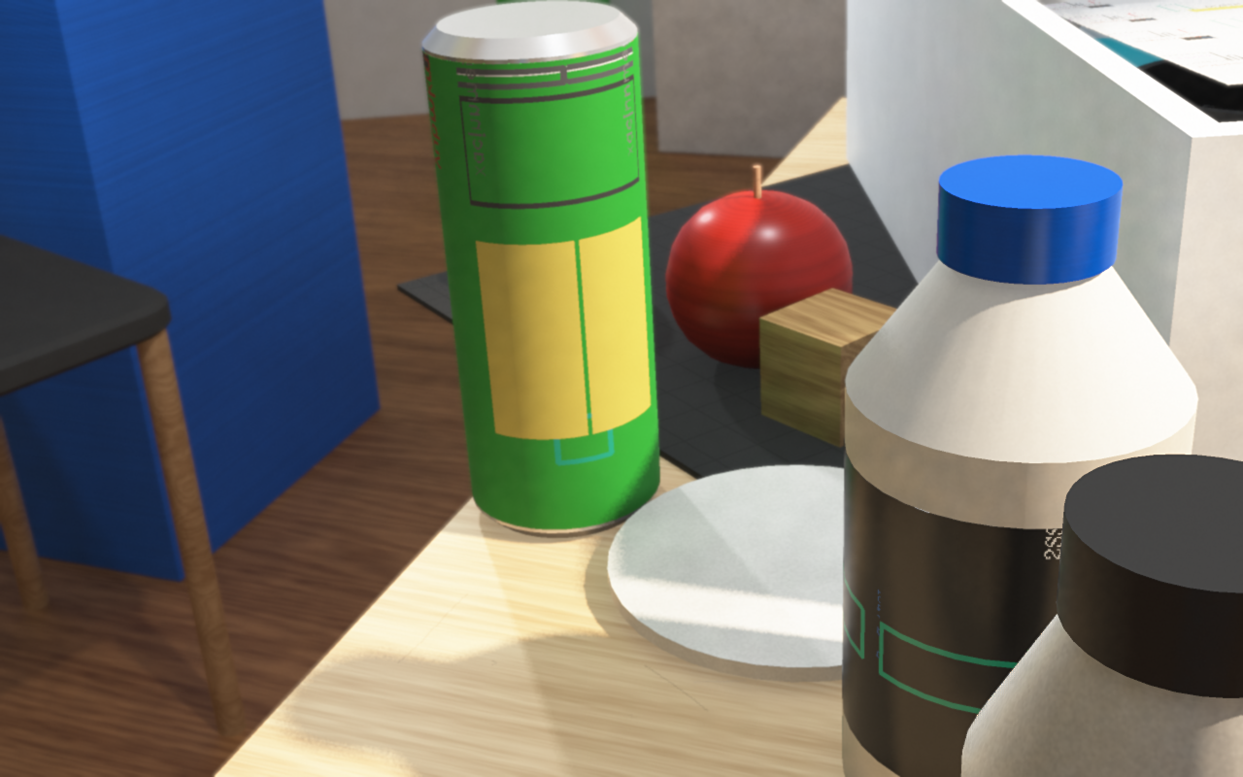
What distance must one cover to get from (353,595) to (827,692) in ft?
4.632

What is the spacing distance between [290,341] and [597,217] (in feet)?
5.216

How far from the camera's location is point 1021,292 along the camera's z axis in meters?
0.244

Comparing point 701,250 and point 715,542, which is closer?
point 715,542

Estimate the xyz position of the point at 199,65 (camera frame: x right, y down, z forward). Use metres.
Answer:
(-0.475, -0.364, 1.663)

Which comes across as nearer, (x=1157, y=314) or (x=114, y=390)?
(x=1157, y=314)

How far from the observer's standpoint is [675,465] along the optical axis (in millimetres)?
431

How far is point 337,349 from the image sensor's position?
6.564 ft

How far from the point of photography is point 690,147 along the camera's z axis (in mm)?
3217

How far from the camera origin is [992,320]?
0.801 feet

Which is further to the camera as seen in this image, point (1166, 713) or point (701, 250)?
point (701, 250)

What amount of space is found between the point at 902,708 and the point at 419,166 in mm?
3075

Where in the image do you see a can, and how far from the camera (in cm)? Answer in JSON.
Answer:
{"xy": [548, 260], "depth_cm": 36.0}

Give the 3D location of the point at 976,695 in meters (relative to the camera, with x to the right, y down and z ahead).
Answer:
(0.062, 0.054, 0.260)

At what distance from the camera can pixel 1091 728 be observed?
0.162 m

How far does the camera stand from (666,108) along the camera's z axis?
3.199 m

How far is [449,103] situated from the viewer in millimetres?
351

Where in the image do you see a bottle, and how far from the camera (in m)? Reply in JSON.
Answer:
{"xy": [986, 449], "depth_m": 0.241}

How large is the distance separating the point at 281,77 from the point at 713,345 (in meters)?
1.466
